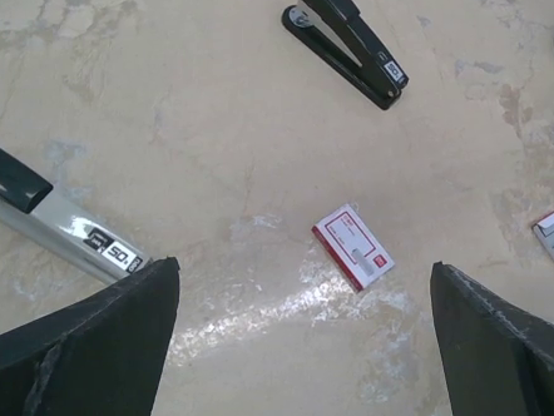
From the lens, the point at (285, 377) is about 38 centimetres away.
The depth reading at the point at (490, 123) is 52 centimetres.
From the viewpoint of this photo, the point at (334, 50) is 50 centimetres away.
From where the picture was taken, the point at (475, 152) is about 50 centimetres away.
